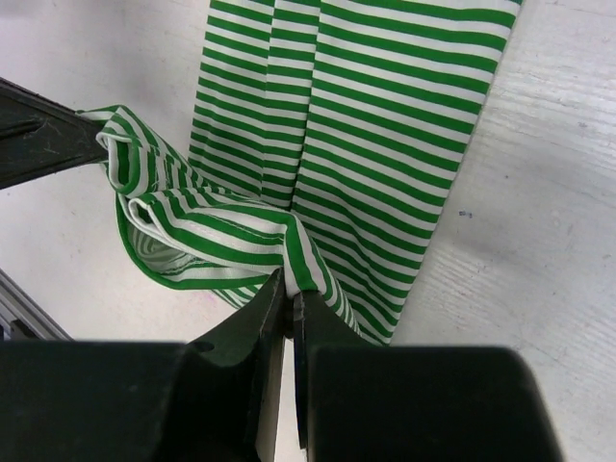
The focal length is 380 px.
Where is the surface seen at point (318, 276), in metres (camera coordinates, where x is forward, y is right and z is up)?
(0.141, 0.004, -0.015)

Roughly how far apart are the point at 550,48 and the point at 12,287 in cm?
68.8

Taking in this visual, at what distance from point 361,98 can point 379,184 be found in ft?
0.166

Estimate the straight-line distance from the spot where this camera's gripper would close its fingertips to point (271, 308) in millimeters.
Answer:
49

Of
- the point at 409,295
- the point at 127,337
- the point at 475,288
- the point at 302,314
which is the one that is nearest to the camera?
the point at 302,314

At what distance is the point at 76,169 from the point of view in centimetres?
39.7

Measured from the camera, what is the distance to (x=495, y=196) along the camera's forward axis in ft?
0.637

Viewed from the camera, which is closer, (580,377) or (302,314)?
(302,314)

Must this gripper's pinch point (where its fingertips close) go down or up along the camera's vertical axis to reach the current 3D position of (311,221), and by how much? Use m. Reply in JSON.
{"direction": "up", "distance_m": 0.026}

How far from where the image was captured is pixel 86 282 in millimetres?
434

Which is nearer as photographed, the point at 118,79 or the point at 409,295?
the point at 409,295

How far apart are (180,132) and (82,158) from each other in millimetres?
115

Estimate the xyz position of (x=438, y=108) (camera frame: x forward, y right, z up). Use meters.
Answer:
(0.195, 0.068, 0.067)

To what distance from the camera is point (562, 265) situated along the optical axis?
184mm

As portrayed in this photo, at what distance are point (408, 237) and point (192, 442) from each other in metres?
0.193

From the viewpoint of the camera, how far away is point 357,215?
0.229 m

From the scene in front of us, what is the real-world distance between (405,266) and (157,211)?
138 mm

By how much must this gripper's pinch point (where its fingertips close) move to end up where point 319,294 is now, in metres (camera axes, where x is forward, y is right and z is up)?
(-0.037, 0.010, -0.001)

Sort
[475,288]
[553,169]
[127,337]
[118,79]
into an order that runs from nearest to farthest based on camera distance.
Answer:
[553,169] → [475,288] → [118,79] → [127,337]

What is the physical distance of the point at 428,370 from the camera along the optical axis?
0.032 m

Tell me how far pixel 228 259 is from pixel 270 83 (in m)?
0.134

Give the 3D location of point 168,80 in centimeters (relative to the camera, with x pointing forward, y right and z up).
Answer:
(30.0, -11.2, 12.5)

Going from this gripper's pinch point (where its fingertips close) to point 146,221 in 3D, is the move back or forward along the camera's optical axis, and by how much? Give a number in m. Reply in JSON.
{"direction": "forward", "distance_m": 0.034}

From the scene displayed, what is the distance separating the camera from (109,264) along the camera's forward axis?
0.400m

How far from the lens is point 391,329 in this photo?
23.2 centimetres

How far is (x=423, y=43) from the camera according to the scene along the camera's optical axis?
0.637 feet
